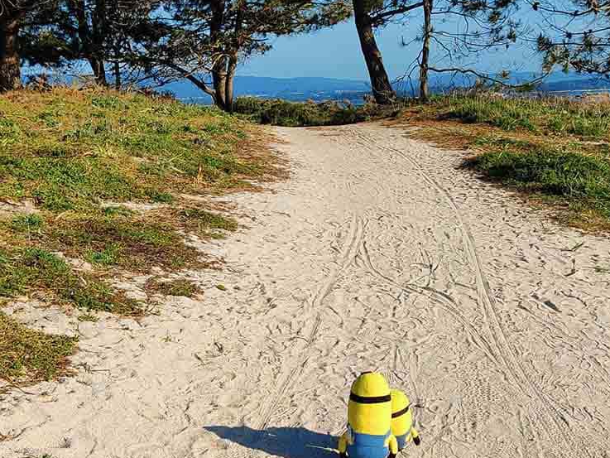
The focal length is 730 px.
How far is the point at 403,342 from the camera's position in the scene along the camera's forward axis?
6.42 metres

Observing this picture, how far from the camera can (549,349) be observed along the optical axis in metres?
6.21

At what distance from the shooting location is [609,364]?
230 inches

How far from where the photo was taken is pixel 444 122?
19.8m

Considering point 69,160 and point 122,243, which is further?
point 69,160

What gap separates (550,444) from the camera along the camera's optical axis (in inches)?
185

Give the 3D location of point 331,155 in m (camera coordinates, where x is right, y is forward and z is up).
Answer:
(0.59, 16.13, 1.65)

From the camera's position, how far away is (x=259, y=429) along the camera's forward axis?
4936 millimetres

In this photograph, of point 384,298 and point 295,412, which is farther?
point 384,298

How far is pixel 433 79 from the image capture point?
23.6m

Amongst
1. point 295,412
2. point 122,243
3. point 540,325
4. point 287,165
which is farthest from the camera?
point 287,165

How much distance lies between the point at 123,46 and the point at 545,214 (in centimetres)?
1553

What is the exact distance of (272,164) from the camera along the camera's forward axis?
565 inches

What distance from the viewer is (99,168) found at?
1058 centimetres

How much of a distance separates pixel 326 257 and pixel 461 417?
4009 millimetres

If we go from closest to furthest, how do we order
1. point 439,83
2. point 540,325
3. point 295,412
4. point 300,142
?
1. point 295,412
2. point 540,325
3. point 300,142
4. point 439,83

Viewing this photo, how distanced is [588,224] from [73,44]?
16.8 m

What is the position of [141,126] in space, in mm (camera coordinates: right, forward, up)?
(-3227, 14655, 2065)

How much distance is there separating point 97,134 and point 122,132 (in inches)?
26.2

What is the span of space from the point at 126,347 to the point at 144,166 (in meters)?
5.94

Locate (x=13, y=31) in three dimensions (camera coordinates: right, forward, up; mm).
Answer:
(-6931, 17497, 4722)

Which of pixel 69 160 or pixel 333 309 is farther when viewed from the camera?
pixel 69 160

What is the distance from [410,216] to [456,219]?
69 cm
